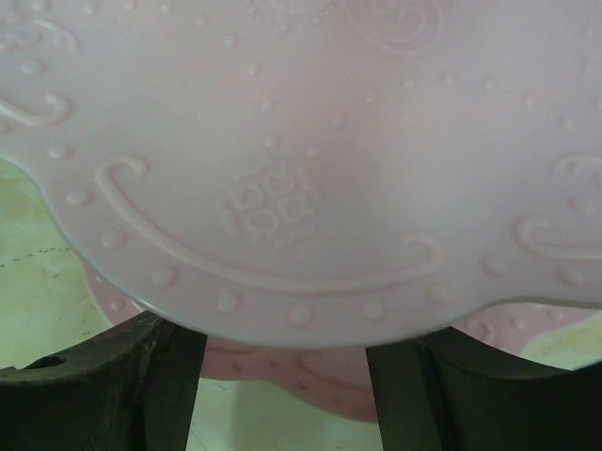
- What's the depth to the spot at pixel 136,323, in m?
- ~0.098 m.
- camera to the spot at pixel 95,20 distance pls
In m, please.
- ~0.077 m.
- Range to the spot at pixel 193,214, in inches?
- ~2.5 in.
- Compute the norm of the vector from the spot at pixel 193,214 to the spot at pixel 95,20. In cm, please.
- ~4.6 cm.
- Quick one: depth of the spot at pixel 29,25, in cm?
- ~7.5 cm.
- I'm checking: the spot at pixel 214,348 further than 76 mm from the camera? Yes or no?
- Yes.
